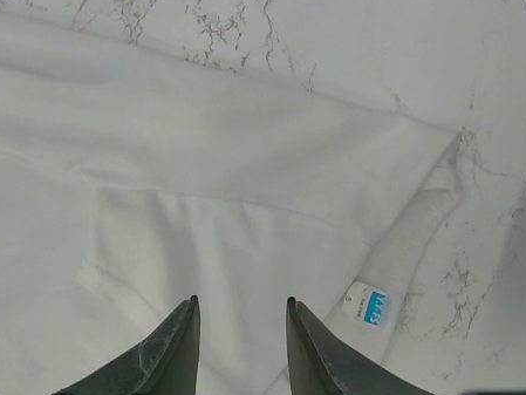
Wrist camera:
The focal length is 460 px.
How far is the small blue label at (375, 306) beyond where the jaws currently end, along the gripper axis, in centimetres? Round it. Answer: Approx. 8 centimetres
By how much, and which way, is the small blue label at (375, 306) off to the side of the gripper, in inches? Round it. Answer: 3 inches right
